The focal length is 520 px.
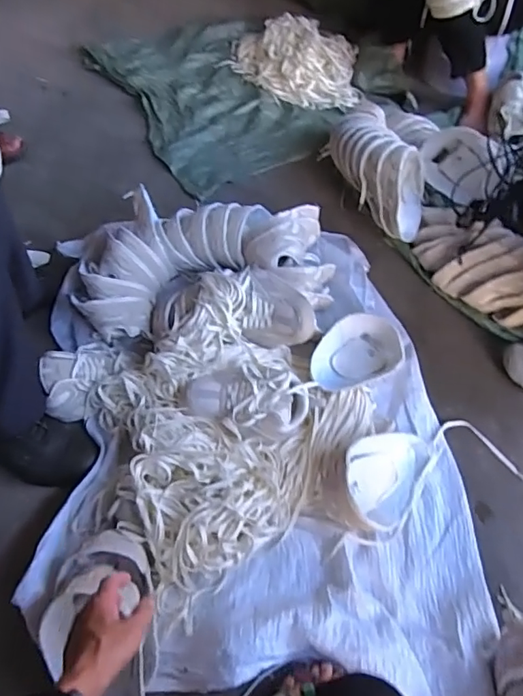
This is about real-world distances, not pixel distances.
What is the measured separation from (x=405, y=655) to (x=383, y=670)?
0.044m

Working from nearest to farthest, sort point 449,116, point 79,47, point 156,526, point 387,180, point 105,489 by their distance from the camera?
point 156,526
point 105,489
point 387,180
point 449,116
point 79,47

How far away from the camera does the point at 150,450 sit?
87.0 cm

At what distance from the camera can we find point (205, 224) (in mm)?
1120

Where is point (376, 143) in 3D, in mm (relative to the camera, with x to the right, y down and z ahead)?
(274, -487, 1208)

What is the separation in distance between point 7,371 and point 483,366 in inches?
36.24

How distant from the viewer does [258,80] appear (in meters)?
1.709

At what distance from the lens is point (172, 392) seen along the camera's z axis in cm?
95.6

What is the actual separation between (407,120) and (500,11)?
0.391 m

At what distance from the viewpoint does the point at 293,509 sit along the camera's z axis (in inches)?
34.89

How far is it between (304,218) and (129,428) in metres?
0.567

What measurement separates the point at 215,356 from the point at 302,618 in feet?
1.497

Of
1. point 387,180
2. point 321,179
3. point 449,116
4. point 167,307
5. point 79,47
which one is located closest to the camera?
point 167,307

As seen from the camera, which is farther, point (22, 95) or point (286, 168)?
point (22, 95)

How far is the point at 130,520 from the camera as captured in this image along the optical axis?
2.737ft

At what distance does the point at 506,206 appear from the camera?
1.130 metres

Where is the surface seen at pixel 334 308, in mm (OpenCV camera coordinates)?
(166, -90, 1164)

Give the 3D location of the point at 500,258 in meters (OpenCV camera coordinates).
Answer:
(0.517, -0.194, 1.100)

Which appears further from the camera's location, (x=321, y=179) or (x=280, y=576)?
(x=321, y=179)

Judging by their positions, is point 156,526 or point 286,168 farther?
point 286,168

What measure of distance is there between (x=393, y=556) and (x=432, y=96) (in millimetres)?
1487

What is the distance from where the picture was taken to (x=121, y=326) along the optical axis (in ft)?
3.326

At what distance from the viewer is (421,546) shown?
0.888 m
